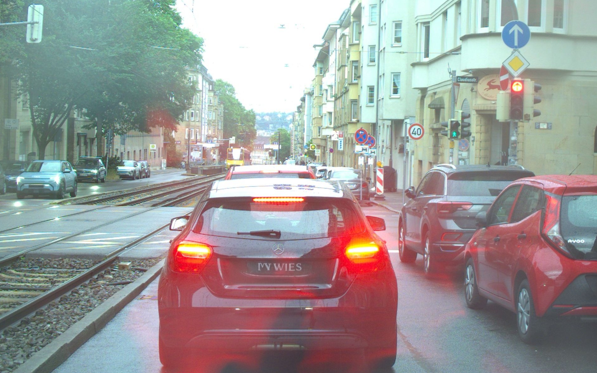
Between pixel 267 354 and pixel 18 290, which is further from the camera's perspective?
pixel 18 290

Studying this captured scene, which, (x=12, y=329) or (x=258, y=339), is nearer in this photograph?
(x=258, y=339)

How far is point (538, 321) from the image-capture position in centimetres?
913

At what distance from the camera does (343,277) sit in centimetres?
754

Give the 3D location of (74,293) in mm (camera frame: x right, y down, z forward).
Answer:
(-2729, 1291, 13132)

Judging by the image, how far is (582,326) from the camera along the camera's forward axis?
8.99m

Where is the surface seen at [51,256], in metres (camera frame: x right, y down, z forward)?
(-3.88, 1.09, 16.94)

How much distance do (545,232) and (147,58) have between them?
2055 inches

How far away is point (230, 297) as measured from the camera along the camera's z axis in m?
7.59

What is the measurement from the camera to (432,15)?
48.2 metres

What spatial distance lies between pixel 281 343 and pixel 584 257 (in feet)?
9.74

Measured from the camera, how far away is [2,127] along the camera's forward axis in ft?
207

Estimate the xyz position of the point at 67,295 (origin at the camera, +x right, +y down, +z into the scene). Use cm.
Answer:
(-271, 127, 1264)

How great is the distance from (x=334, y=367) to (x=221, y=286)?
1.09 m

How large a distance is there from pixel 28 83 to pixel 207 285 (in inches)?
2028

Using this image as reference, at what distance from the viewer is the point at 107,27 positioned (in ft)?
188

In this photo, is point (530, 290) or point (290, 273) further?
point (530, 290)

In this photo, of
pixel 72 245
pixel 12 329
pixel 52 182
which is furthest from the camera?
pixel 52 182

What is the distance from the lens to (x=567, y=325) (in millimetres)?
9083

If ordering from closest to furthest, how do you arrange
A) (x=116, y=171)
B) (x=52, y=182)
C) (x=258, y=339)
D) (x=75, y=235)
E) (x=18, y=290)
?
1. (x=258, y=339)
2. (x=18, y=290)
3. (x=75, y=235)
4. (x=52, y=182)
5. (x=116, y=171)

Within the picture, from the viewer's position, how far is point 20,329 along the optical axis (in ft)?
33.2

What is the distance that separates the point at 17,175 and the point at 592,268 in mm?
36469

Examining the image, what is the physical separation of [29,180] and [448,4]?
18770mm
